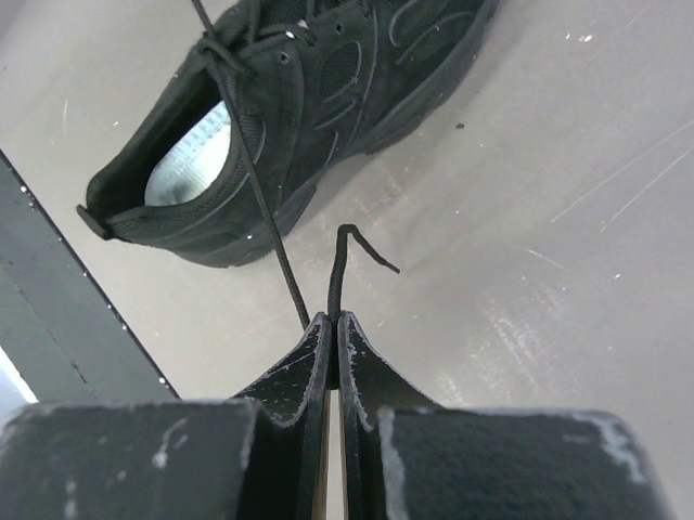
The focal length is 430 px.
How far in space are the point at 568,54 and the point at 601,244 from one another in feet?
0.37

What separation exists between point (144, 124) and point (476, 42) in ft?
0.63

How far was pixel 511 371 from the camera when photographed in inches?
10.74

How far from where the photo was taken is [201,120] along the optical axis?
0.823 ft

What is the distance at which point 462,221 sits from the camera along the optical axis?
272 millimetres

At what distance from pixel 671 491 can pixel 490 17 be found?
30.4 centimetres

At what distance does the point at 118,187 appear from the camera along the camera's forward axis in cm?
21.6

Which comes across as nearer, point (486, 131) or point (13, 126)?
point (486, 131)

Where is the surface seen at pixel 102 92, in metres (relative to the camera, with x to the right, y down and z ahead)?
(-0.192, -0.135, 0.331)

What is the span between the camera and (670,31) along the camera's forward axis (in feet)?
0.77

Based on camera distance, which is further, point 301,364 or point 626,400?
point 626,400

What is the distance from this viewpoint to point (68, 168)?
346 mm

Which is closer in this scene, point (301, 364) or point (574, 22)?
point (301, 364)

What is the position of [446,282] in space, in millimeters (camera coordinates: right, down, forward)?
(65, 12, 278)

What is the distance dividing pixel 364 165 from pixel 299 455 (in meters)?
0.25

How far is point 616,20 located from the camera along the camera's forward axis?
240 millimetres

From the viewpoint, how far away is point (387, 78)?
221 mm

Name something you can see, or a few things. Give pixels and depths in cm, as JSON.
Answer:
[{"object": "mid shoe", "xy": [315, 98], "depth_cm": 20.5}]
